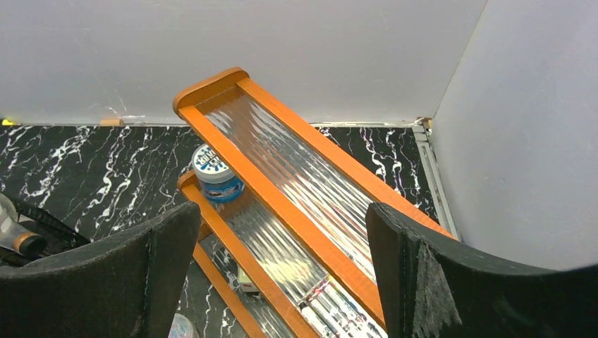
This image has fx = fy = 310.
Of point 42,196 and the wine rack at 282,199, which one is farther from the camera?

point 42,196

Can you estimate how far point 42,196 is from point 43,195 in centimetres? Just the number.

0.2

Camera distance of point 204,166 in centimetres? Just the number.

41.0

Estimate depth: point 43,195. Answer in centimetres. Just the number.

65.0

